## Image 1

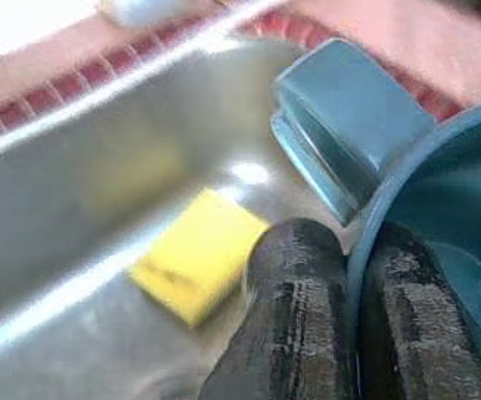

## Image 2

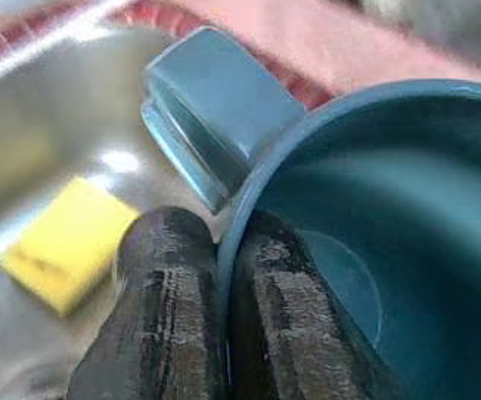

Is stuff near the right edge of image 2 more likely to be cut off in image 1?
yes
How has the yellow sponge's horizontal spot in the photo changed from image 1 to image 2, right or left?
left
